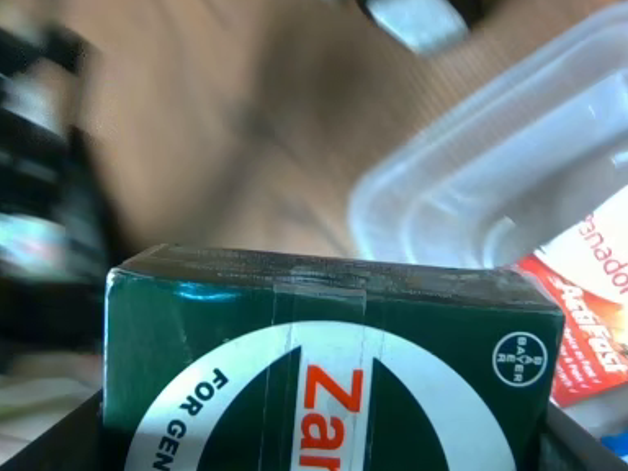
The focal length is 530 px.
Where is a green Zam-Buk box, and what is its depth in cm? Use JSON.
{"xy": [329, 383], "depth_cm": 7.3}
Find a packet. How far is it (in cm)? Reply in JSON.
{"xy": [623, 273], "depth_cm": 20.4}
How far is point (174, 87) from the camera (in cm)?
48.0
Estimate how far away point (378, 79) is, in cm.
33.9
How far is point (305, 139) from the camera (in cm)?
37.3
